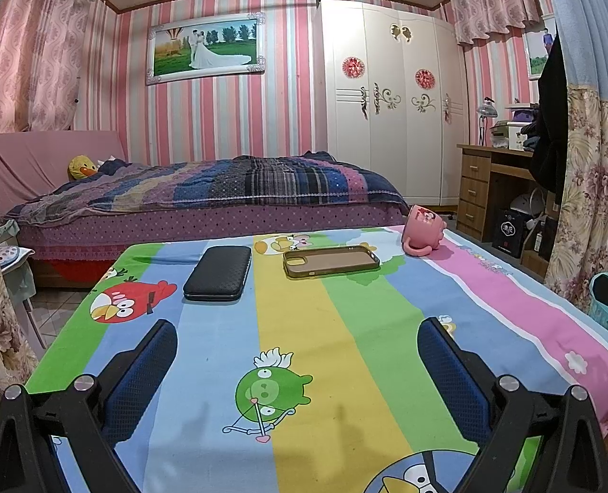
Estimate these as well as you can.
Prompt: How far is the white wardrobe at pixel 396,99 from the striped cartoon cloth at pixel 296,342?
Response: That's roughly 2.77 m.

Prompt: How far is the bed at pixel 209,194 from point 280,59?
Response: That's roughly 2.38 m.

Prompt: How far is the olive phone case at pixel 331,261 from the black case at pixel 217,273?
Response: That's roughly 0.18 m.

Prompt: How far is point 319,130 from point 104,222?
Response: That's roughly 2.32 m.

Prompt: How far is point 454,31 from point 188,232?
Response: That's roughly 3.30 m.

